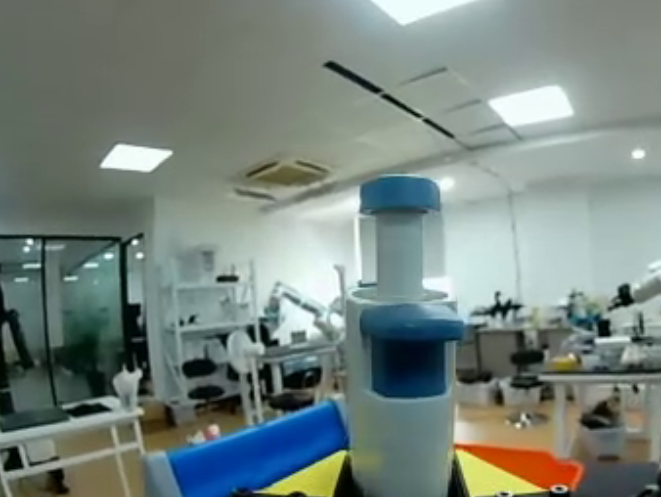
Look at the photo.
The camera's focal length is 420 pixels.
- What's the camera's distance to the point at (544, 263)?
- 4.80 m
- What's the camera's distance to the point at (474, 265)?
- 5.40 m
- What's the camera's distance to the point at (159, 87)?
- 2.53 m
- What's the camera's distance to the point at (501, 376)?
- 3.89 m
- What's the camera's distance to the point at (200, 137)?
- 3.44 m
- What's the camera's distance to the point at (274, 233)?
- 6.04 m
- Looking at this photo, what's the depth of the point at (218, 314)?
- 5.11 m
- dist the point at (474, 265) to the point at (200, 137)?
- 3.85 m
